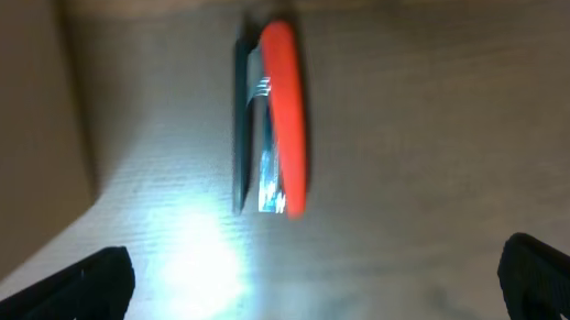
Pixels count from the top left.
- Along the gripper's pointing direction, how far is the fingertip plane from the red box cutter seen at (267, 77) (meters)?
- 0.104 m.
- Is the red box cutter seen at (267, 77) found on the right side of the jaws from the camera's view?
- no
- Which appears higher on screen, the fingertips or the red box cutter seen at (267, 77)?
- The red box cutter seen at (267, 77).
